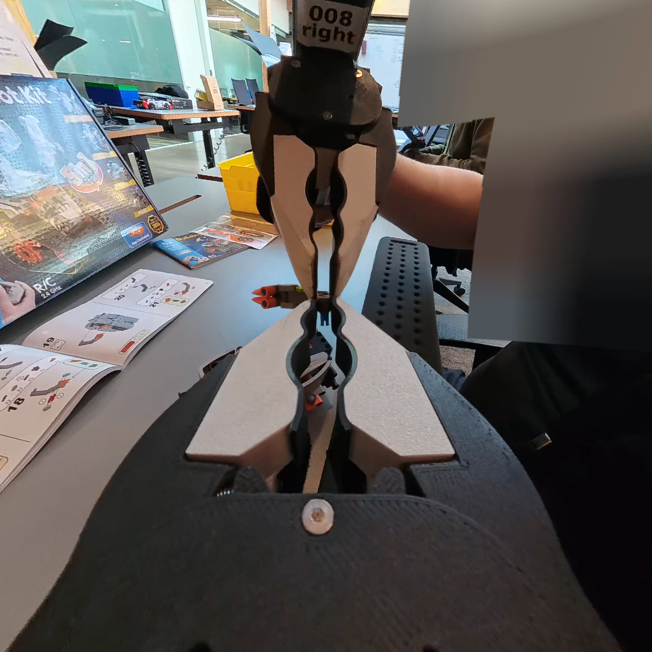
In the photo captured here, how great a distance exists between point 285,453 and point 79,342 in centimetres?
34.5

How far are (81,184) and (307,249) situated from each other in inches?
16.83

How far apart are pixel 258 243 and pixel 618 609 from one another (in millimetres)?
596

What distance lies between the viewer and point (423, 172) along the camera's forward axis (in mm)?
303

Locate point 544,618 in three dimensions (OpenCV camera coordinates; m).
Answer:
(0.031, 0.042, 0.039)

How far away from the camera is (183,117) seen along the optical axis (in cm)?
214.0

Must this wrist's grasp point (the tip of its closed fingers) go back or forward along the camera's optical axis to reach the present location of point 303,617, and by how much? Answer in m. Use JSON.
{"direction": "back", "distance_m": 0.113}

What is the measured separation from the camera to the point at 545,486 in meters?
0.228

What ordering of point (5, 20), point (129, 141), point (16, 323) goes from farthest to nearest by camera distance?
point (129, 141) → point (5, 20) → point (16, 323)

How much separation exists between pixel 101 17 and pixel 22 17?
8.738 feet

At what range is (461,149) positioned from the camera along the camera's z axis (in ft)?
3.140

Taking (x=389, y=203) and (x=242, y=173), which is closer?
(x=389, y=203)

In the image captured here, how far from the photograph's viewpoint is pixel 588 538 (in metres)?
0.198

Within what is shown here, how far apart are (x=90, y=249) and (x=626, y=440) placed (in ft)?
1.969

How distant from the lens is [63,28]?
124.2 cm

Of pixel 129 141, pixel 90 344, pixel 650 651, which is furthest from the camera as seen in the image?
pixel 129 141

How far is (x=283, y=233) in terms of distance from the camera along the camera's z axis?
159 millimetres

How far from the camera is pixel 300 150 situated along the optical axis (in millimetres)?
165

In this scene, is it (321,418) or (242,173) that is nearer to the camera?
(321,418)

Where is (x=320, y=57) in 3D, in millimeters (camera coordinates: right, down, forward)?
(-4, -172, 176)

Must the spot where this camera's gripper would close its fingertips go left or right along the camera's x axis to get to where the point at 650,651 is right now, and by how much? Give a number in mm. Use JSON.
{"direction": "right", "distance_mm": 191}

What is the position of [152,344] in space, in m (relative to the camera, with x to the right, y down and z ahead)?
(-0.200, 0.022, 0.315)

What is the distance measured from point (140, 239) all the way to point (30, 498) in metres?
0.380

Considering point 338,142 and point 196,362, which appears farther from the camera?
point 196,362

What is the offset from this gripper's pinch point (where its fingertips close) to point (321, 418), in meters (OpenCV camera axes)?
(-0.003, 0.102, 0.106)

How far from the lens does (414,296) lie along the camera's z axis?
1.299ft

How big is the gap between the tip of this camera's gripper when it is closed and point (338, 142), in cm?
11.1
